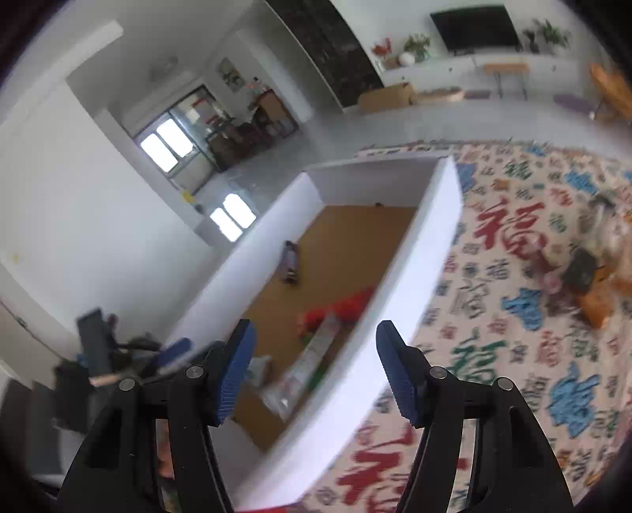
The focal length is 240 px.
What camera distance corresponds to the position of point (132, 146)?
2302 mm

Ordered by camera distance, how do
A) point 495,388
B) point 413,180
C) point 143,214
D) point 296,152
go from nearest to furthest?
point 495,388 < point 413,180 < point 143,214 < point 296,152

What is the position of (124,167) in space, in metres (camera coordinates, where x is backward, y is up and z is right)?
(-1.299, 0.694, -1.388)

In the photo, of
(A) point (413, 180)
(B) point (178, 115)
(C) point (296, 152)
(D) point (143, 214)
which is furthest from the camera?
(B) point (178, 115)

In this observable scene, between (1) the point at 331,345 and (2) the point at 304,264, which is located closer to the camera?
(1) the point at 331,345

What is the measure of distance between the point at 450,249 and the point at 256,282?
13.21 inches

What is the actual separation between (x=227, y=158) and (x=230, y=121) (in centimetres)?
78.9

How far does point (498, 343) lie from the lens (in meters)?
0.19

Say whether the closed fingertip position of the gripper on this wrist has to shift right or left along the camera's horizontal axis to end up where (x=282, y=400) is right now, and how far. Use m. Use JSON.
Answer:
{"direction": "left", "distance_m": 0.039}

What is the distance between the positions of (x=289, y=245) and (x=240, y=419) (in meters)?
0.32

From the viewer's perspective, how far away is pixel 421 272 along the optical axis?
24.1cm

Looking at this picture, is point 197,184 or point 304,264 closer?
point 304,264

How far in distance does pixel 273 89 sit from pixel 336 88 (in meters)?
1.30

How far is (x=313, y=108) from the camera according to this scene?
12.298 ft

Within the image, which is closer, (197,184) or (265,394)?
(265,394)

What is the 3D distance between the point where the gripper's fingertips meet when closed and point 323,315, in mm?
201

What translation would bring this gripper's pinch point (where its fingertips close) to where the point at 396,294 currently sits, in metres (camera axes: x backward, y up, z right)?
(-0.071, 0.008, 0.071)

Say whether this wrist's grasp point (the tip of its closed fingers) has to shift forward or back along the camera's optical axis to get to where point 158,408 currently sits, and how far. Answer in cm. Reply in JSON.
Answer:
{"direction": "back", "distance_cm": 6.9}

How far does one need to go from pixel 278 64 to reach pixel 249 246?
171.82 inches

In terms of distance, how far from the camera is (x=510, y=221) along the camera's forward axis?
0.836 feet

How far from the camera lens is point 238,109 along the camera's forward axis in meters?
3.97

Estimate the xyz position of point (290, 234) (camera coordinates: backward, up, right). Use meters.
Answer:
(-0.486, 0.053, -0.044)

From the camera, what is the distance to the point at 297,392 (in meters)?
0.27

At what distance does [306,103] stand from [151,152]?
9.763ft

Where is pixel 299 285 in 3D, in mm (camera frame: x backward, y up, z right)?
(-401, -41, -22)

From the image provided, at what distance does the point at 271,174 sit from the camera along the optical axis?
2701 millimetres

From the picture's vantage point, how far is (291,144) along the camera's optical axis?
124.95 inches
